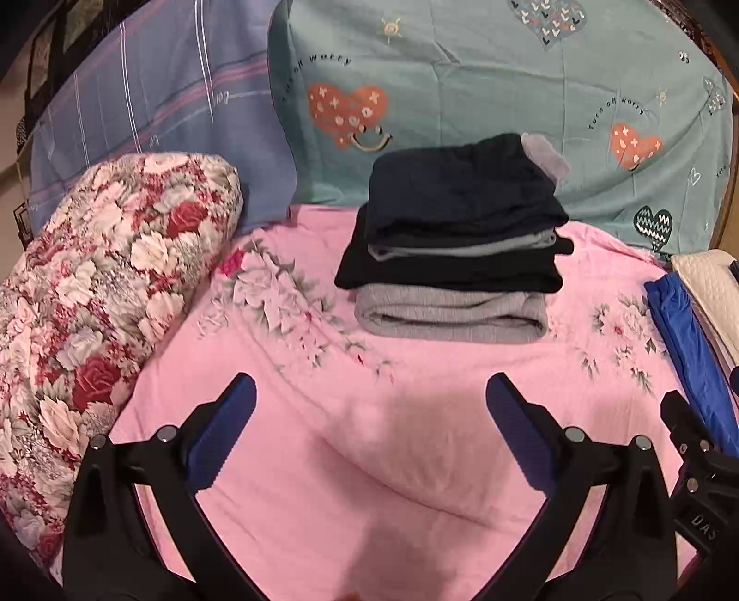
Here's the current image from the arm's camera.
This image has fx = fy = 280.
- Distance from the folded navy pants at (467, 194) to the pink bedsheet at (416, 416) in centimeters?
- approx. 24 cm
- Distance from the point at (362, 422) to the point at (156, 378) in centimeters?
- approx. 27 cm
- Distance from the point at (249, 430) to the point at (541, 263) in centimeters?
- approx. 35 cm
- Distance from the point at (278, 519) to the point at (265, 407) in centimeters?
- approx. 12 cm
